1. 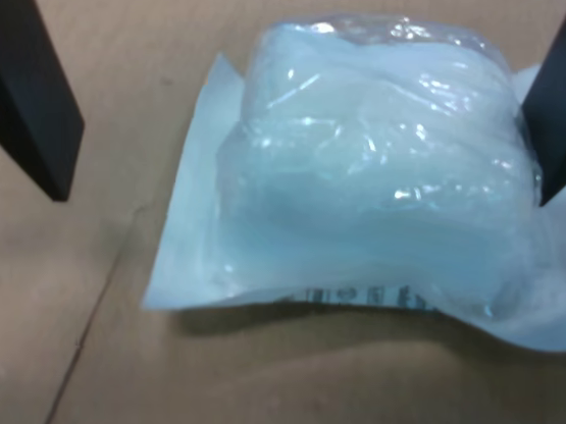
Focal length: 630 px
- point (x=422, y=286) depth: 11 centimetres.
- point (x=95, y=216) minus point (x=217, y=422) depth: 3 centimetres.
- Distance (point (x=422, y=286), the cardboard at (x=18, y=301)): 8 centimetres.
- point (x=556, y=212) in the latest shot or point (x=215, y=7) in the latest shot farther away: Point (x=215, y=7) in the latest shot.
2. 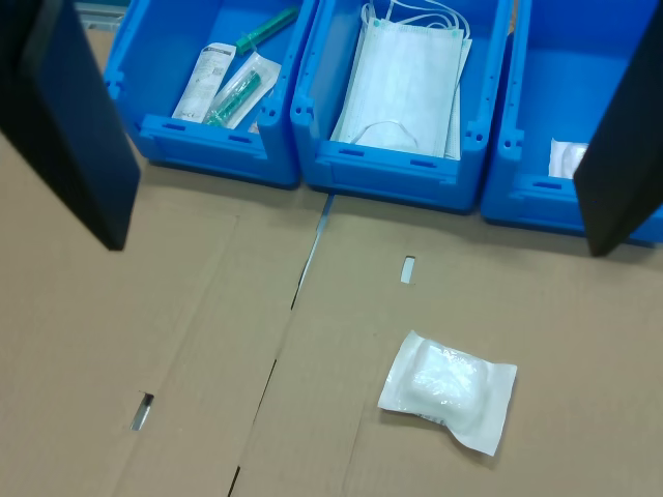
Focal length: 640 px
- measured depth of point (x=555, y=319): 50 centimetres.
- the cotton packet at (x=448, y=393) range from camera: 43 centimetres.
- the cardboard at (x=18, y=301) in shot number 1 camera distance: 12 centimetres.
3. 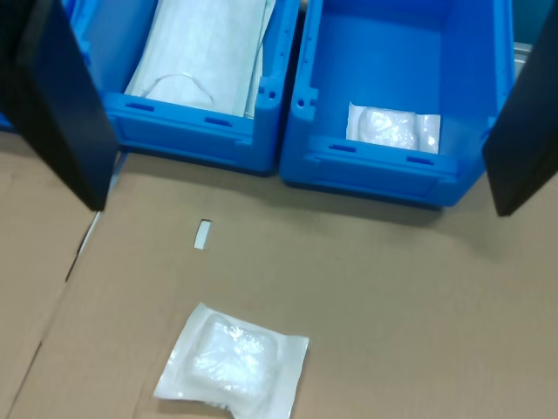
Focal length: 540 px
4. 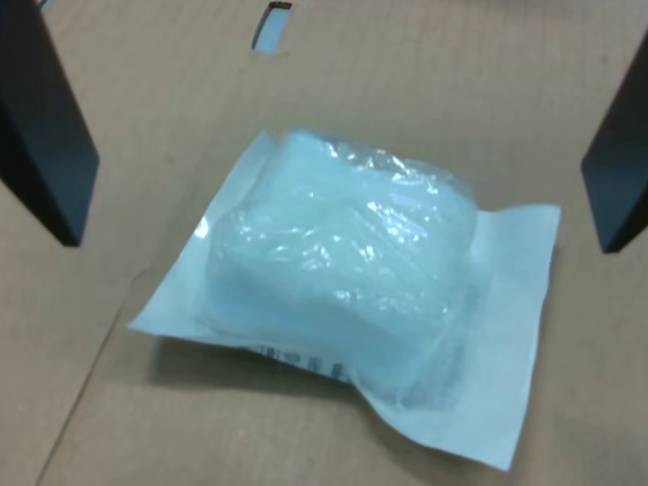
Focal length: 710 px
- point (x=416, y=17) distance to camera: 24 centimetres.
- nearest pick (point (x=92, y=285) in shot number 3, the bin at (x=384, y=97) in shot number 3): Point (x=92, y=285) in shot number 3.
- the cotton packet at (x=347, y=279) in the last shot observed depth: 14 centimetres.
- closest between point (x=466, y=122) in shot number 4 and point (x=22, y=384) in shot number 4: Point (x=22, y=384) in shot number 4.
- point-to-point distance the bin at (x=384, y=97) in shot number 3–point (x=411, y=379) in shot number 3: 26 centimetres.
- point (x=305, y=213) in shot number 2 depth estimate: 57 centimetres.
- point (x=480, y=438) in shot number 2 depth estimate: 44 centimetres.
